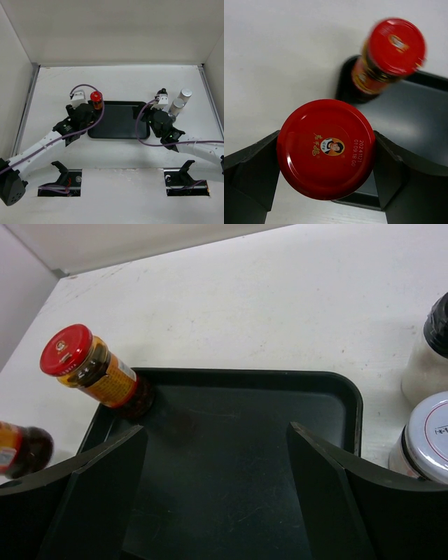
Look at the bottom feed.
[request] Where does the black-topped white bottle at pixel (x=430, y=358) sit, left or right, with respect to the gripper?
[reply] My answer: right.
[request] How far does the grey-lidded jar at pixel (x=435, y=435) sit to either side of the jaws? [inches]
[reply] 5.3 in to the right to line up with the grey-lidded jar at pixel (x=435, y=435).
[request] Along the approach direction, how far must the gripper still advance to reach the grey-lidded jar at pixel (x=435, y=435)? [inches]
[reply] 0.3 in more.
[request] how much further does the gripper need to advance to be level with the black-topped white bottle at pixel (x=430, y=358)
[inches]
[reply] It's 2.9 in.
